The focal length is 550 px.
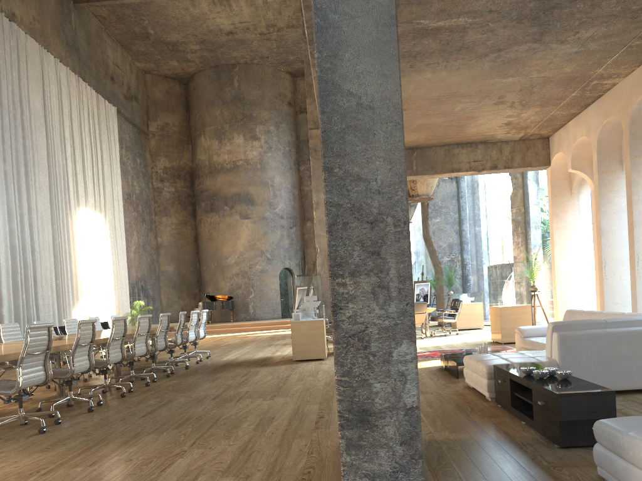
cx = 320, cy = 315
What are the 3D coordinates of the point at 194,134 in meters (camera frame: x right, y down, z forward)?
(-5.82, -8.25, 25.24)

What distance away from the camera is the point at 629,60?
6962 millimetres

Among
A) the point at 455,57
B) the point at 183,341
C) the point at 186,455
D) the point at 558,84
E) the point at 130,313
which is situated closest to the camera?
the point at 186,455

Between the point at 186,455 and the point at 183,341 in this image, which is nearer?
the point at 186,455

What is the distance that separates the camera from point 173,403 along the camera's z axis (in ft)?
20.6

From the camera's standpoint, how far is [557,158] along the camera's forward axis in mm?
10252

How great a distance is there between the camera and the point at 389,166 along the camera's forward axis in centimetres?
293

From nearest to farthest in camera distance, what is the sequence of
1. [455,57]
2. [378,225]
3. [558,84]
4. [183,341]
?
1. [378,225]
2. [455,57]
3. [558,84]
4. [183,341]

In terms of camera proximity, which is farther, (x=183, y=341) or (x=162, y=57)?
(x=162, y=57)

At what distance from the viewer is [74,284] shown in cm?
1654

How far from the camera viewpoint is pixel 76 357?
613 cm

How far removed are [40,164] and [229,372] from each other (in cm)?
1005

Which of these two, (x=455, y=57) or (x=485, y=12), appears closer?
(x=485, y=12)

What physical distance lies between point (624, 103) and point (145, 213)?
1964 centimetres

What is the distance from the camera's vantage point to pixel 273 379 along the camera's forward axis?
771 centimetres

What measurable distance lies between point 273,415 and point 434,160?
277 inches

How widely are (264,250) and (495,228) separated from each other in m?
15.3

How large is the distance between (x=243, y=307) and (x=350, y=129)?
2164cm

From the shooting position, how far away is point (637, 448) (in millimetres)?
2497

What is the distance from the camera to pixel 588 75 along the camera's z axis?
7.38 metres

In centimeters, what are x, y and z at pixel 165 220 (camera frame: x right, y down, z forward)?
(-700, -423, 2475)

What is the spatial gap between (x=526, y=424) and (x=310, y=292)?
4959cm

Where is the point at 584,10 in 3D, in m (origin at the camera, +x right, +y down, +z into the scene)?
(2.68, -3.11, 5.62)
